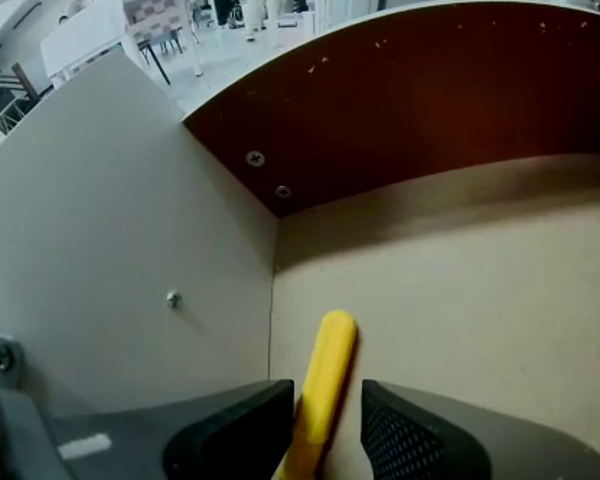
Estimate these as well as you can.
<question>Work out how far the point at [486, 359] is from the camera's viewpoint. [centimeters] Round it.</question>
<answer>Approximately 7 centimetres.</answer>
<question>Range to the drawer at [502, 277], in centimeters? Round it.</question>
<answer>Approximately 9 centimetres.</answer>
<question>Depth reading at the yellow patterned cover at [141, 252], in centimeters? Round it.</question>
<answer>The camera can't see the yellow patterned cover from here.</answer>
